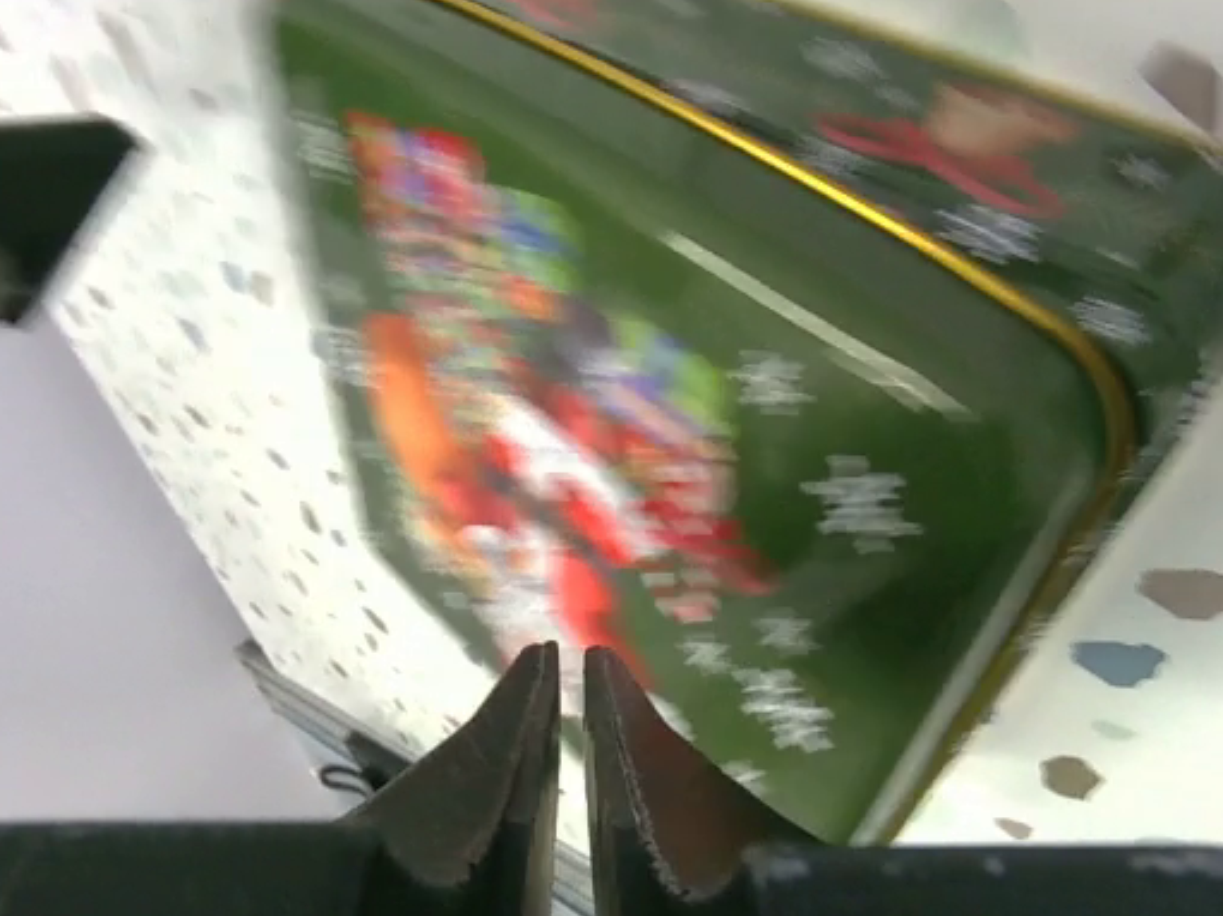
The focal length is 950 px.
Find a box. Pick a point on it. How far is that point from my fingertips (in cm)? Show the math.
Where the fingertips would meet: at (568, 668), depth ≈ 14.9 cm
Box: at (763, 341), depth ≈ 12.1 cm
Forward = object depth - fingertip depth = 12.1 - 14.9 = -2.8 cm
Right of the fingertips ≈ 2.5 cm
Down from the fingertips ≈ -4.5 cm
Total distance = √(forward² + right² + down²) = √((-2.8)² + 2.5² + (-4.5)²) = 5.9 cm
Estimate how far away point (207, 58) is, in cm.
31.1
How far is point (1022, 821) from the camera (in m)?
0.243
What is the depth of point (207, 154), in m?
0.351
